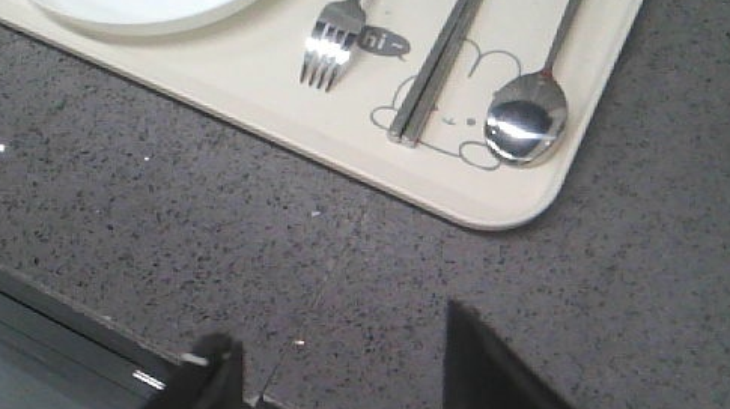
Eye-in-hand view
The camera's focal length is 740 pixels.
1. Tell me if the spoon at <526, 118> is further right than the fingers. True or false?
true
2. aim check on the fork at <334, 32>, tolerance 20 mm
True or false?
true
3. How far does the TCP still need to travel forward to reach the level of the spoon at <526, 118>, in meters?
0.243 m
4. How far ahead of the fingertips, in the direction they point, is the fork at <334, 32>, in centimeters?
28.3 cm
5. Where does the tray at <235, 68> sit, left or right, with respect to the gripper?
left
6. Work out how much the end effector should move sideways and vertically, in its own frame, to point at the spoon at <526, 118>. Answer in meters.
right 0.087 m, down 0.025 m
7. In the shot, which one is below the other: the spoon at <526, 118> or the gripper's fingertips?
the gripper's fingertips
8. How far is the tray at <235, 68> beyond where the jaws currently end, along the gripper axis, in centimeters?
28.2 cm
